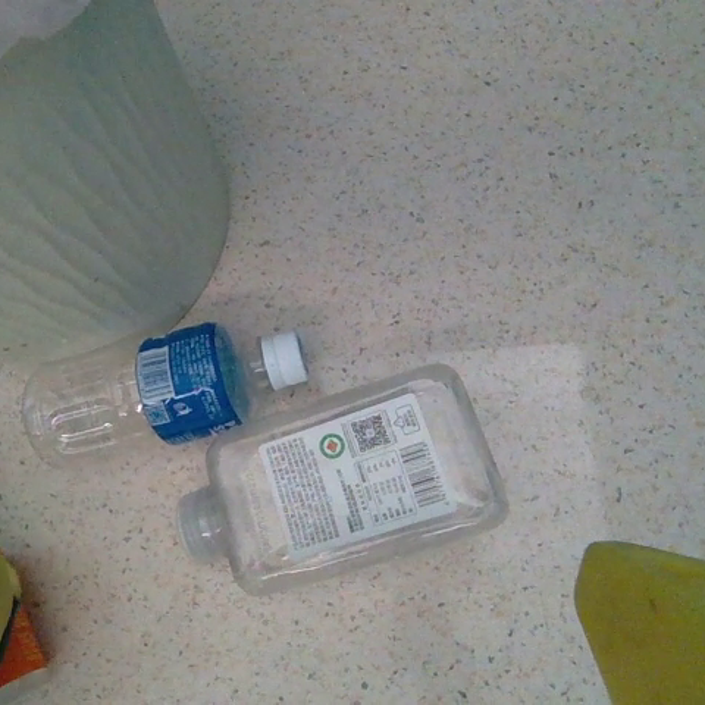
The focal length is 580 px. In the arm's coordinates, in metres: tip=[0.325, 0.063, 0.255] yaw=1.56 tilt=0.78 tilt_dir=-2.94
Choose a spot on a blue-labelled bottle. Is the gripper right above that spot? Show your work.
Blue-labelled bottle: at (193, 382)
Going straight down, the gripper lands at: (370, 546)
Error right in the picture ≈ -0.087 m
Error up in the picture ≈ 0.082 m
Picture right, in the arm's axes = (cos(yaw), sin(yaw)) = (cos(1.56), sin(1.56)) = (0.011, 1.000)
Picture up, in the arm's axes = (-sin(yaw), cos(yaw)) = (-1.000, 0.011)
Move = error right · picture right + error up · picture up = -0.087 · (0.011, 1.000) + 0.082 · (-1.000, 0.011) = (-0.083, -0.086) m
Goal = tip + move = (0.325, 0.063) + (-0.083, -0.086) = (0.242, -0.023) m
Distance to move = √((-0.083)² + (-0.086)²) = 0.120 m
Lined up (within 0.02 m)? 0.120 ≥ 0.02, so no
